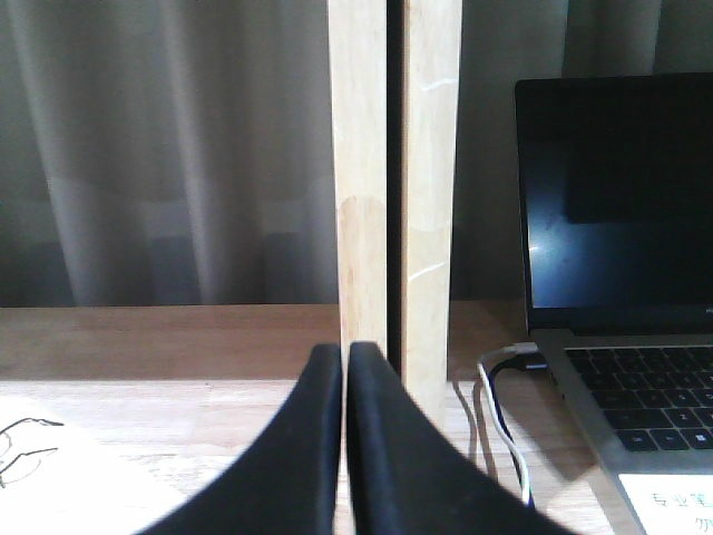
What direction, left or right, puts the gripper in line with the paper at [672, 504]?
right
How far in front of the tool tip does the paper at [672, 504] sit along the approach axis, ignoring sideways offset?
0.116 meters
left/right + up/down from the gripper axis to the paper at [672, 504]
right 0.175 meters, then down 0.164 meters
